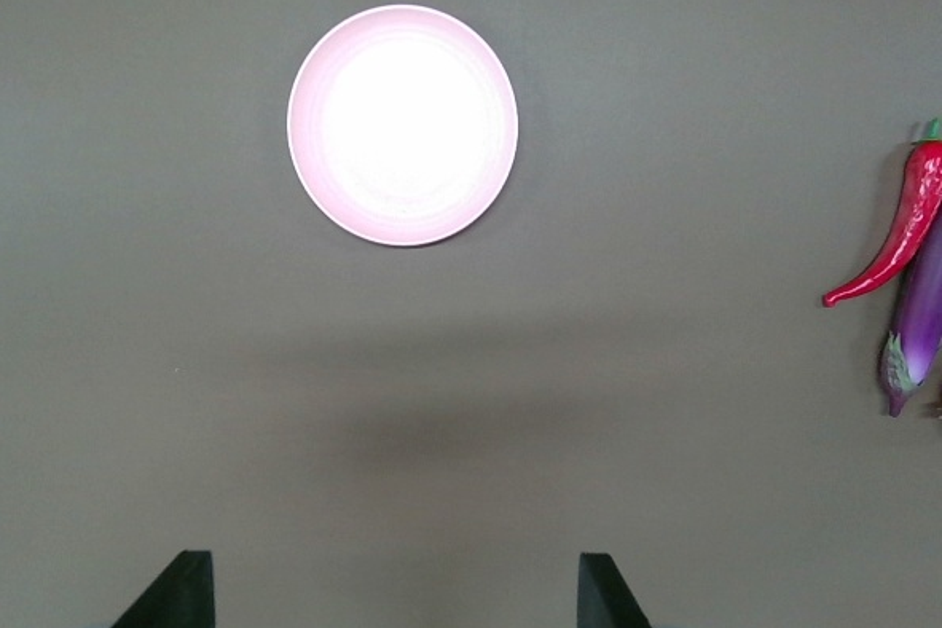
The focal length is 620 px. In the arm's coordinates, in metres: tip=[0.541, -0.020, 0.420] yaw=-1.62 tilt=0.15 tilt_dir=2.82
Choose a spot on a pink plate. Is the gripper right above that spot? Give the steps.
Pink plate: pixel (402, 113)
Going straight down, the gripper lands at: (444, 292)
Offset right in the picture ≈ -0.034 m
Offset up in the picture ≈ 0.158 m
Picture right, in the arm's axes = (cos(yaw), sin(yaw)) = (cos(-1.62), sin(-1.62)) = (-0.049, -0.999)
Picture up, in the arm's axes = (-sin(yaw), cos(yaw)) = (0.999, -0.049)
Move = offset right × picture right + offset up × picture up = -0.034 × (-0.049, -0.999) + 0.158 × (0.999, -0.049) = (0.160, 0.026) m
Target = tip + move = (0.541, -0.020) + (0.160, 0.026) = (0.701, 0.006) m
Length of the move = √(0.160² + 0.026²) = 0.162 m
Lined up (within 0.02 m)? 0.162 ≥ 0.02, so no
